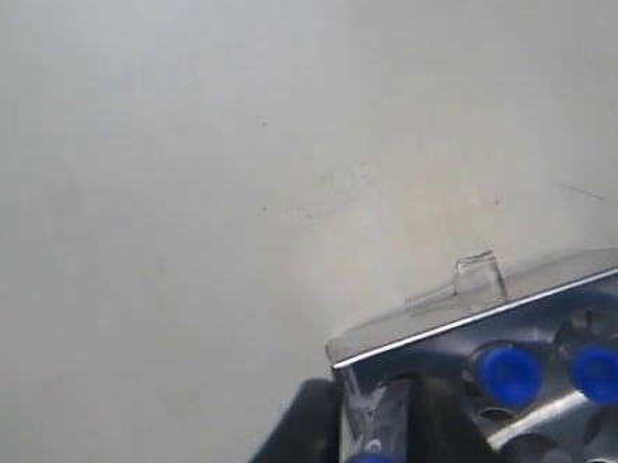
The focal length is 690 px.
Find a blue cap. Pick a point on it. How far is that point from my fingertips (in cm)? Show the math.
Where the fingertips would meet: at (375, 429), depth ≈ 12.0 cm
Blue cap: at (511, 373), depth ≈ 15.0 cm
Forward = object depth - fingertip depth = 15.0 - 12.0 = 3.0 cm
Right of the fingertips ≈ 2.9 cm
Down from the fingertips ≈ -0.4 cm
Straight-line distance = √(forward² + right² + down²) = √(3.0² + 2.9² + (-0.4)²) = 4.2 cm
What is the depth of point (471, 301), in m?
0.235
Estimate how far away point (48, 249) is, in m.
0.257
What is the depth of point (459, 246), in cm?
27.3
